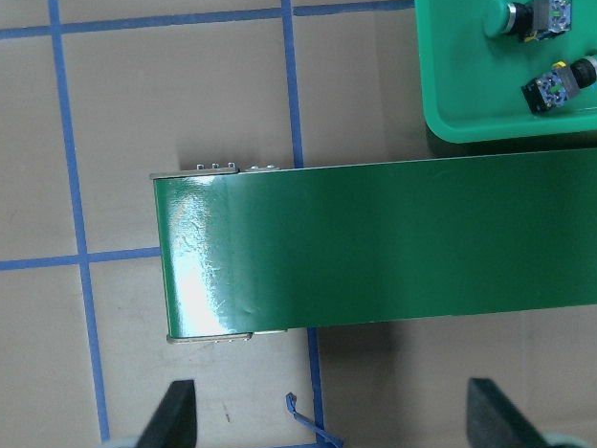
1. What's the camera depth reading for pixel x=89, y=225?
Roughly 0.474 m
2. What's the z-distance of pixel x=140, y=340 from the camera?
Roughly 0.487 m
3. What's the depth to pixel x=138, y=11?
Roughly 0.457 m
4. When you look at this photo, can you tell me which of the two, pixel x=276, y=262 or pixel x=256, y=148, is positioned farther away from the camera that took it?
Pixel x=256, y=148
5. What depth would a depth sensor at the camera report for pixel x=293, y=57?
Roughly 0.465 m
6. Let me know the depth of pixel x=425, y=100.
Roughly 0.442 m
